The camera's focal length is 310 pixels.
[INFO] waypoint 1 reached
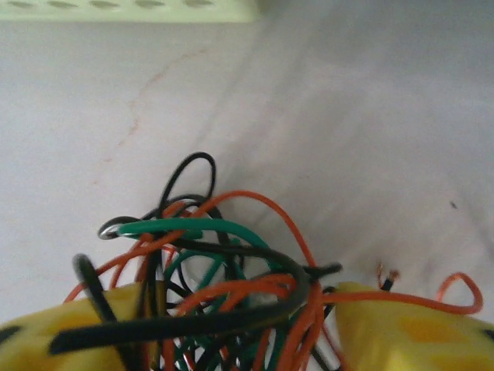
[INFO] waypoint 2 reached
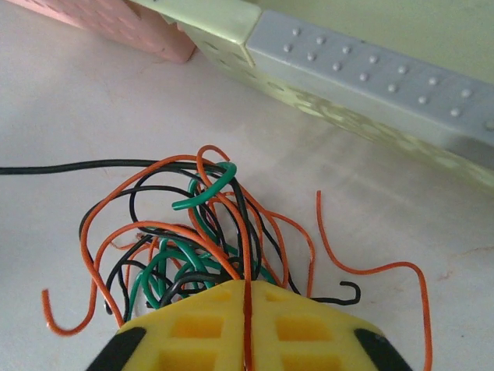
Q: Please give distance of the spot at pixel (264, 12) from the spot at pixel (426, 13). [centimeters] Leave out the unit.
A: 11.0
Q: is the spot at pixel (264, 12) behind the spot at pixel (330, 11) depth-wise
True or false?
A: false
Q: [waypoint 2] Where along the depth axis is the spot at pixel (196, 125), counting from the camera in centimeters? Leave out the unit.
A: 16.9
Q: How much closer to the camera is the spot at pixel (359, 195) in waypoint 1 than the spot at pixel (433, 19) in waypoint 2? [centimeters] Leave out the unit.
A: 3.6
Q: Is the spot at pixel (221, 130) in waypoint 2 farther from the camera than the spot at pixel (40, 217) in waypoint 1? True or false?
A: true
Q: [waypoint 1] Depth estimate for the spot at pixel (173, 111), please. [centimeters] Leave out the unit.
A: 11.4
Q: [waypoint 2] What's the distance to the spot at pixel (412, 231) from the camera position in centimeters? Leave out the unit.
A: 13.2
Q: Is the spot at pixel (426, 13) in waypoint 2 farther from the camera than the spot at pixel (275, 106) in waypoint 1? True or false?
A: true
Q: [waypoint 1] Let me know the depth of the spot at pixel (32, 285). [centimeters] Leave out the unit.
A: 14.7
